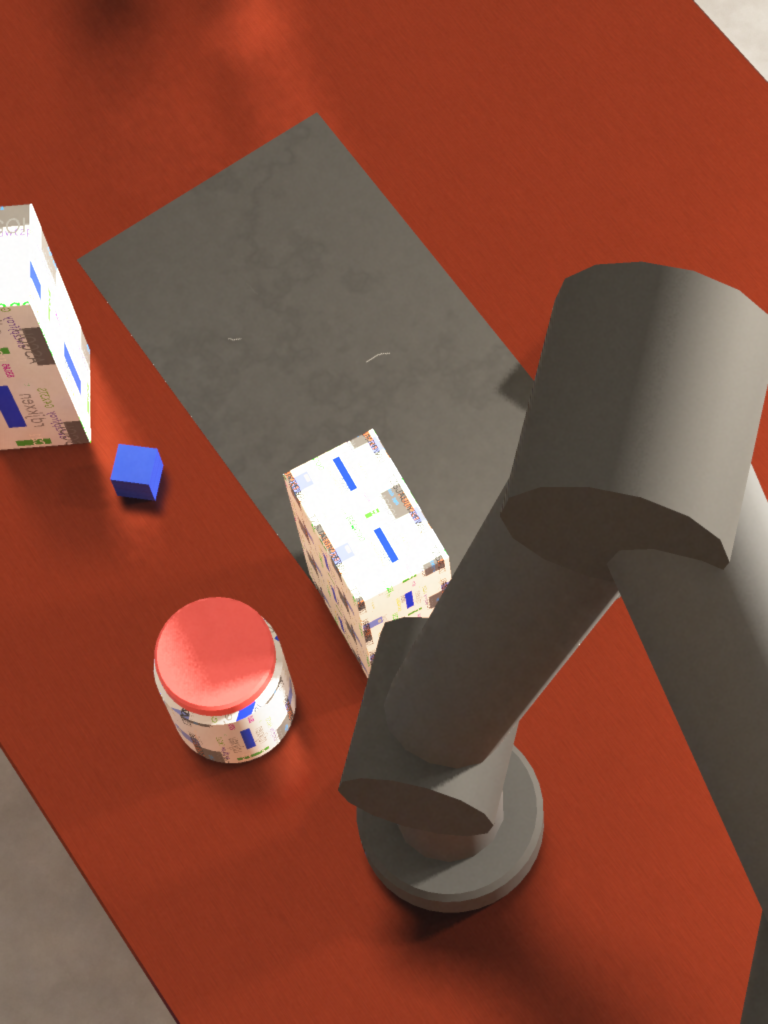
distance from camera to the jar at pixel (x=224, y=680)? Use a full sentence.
The z-distance from the camera to the jar at pixel (x=224, y=680) is 150 centimeters.

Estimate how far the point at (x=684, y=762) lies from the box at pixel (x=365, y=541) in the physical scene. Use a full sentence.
The box at pixel (x=365, y=541) and the point at (x=684, y=762) are 27 centimeters apart.

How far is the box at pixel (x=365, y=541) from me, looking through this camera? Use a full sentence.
The picture puts the box at pixel (x=365, y=541) at a depth of 146 centimeters.

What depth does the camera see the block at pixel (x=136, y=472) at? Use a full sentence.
In camera coordinates, the block at pixel (x=136, y=472) has a depth of 165 centimeters.

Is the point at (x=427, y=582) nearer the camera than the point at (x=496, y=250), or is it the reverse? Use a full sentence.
Comparing the point at (x=427, y=582) with the point at (x=496, y=250), the nearer to the camera is the point at (x=427, y=582).

